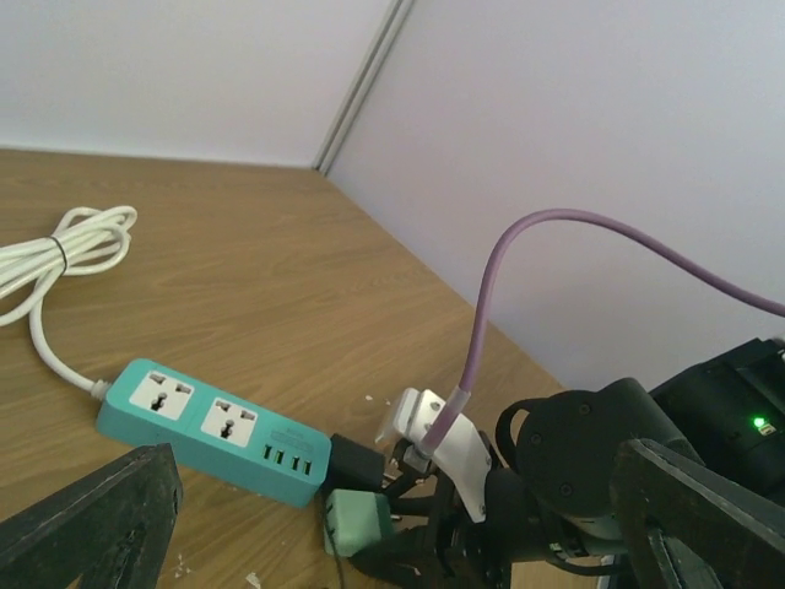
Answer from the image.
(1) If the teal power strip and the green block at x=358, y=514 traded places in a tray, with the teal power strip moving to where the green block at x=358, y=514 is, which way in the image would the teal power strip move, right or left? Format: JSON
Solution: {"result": "right"}
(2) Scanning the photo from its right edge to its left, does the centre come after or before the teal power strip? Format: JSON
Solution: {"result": "before"}
